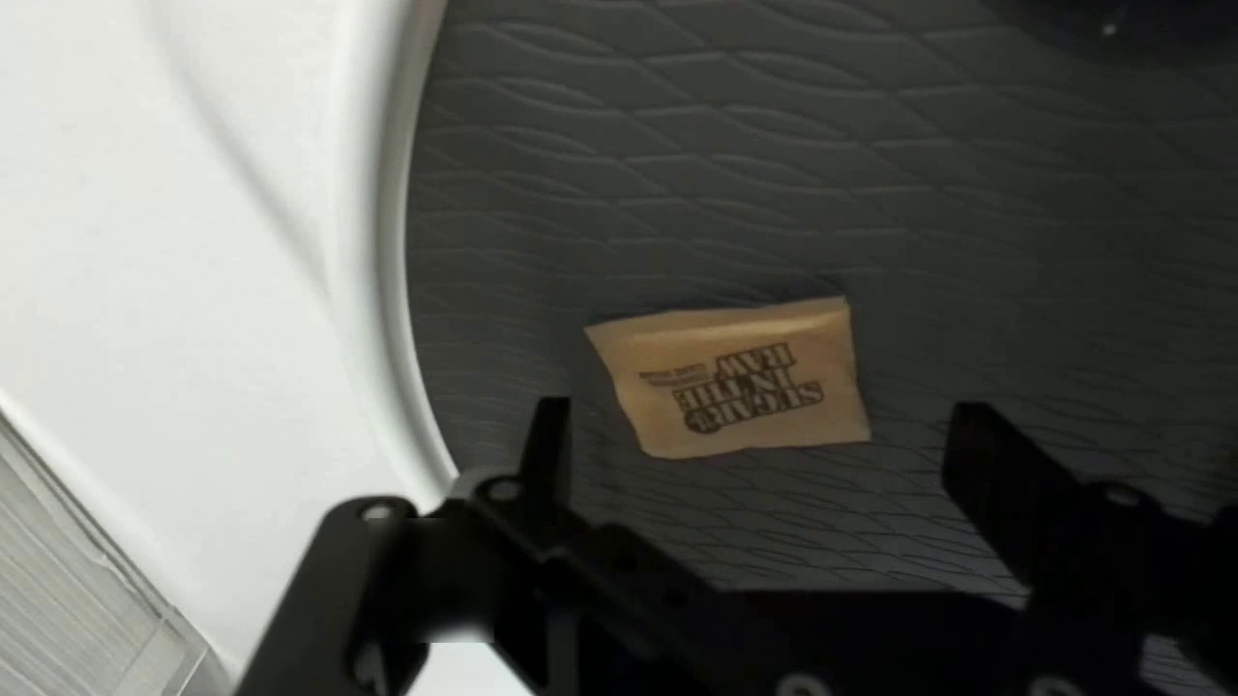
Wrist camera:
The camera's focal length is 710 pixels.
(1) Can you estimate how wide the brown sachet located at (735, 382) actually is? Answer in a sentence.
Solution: A grasp on the brown sachet located at (735, 382) requires a jaw opening of about 6.2 cm.
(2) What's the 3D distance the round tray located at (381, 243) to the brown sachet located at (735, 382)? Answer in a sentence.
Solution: The 3D distance between the round tray located at (381, 243) and the brown sachet located at (735, 382) comes to 9.1 cm.
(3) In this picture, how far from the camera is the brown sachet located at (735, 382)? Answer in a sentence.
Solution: The camera sees the brown sachet located at (735, 382) at a depth of 18.1 cm.
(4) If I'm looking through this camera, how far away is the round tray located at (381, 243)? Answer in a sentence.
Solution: Along the camera's viewing axis, the round tray located at (381, 243) is 15.7 cm out.
